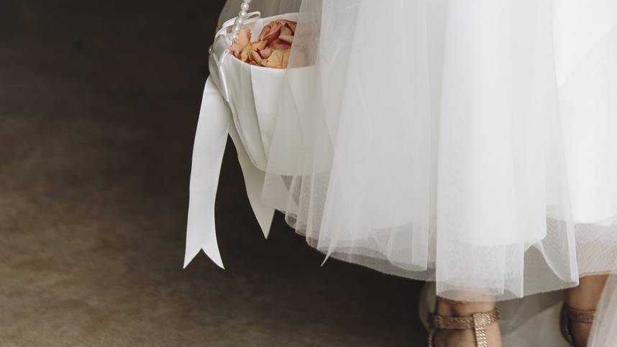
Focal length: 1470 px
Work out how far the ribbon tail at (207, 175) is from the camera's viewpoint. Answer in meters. About 1.273 m.
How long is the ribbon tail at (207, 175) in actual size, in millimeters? Looks like 164 mm.
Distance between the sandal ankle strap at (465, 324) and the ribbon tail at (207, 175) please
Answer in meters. It's about 0.259 m.
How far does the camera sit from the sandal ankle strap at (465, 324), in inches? That's 50.7 in.
